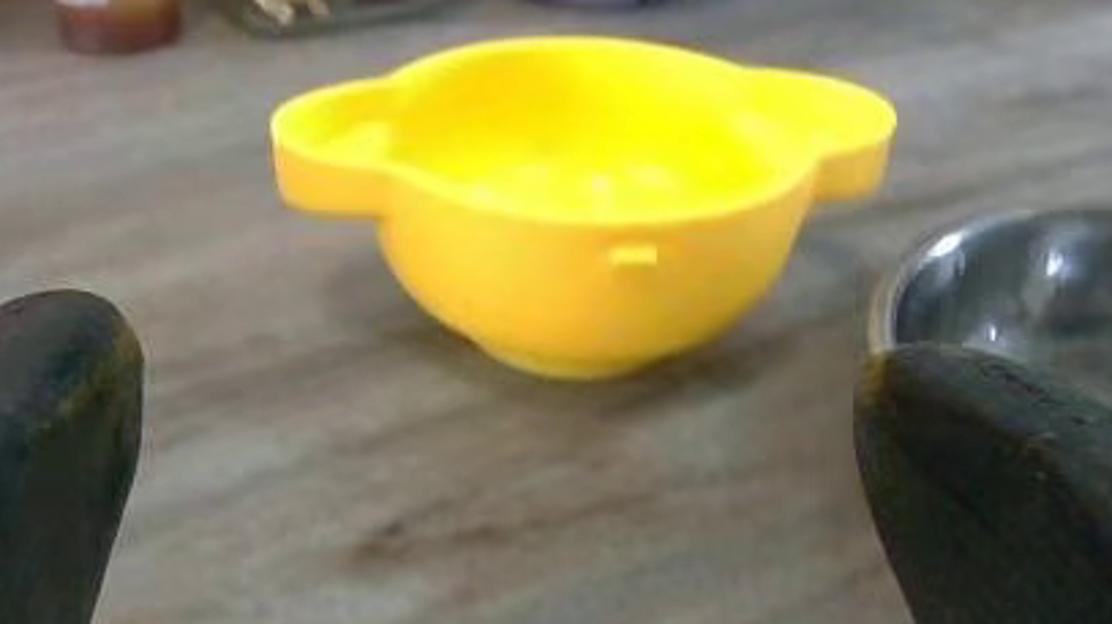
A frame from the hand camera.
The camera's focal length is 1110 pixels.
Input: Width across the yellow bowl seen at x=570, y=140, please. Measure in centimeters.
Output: 11.0 centimeters
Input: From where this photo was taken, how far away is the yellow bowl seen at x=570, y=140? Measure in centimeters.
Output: 30.0 centimeters
